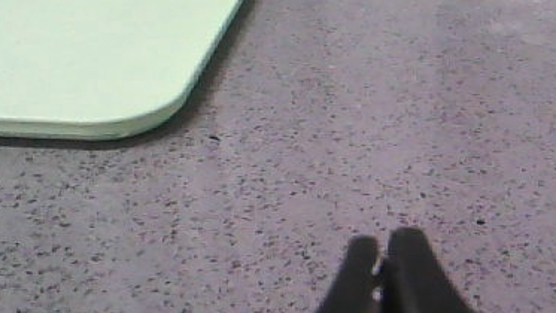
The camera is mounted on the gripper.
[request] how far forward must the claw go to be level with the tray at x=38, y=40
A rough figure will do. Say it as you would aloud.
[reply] Twenty-nine centimetres.
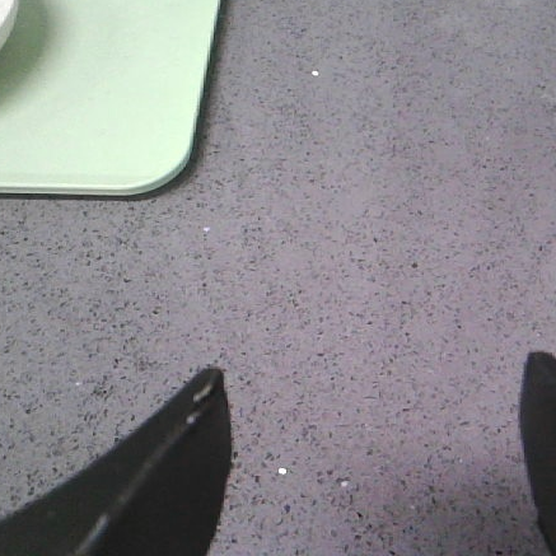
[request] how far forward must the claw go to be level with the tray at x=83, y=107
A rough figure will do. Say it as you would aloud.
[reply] Thirty centimetres.
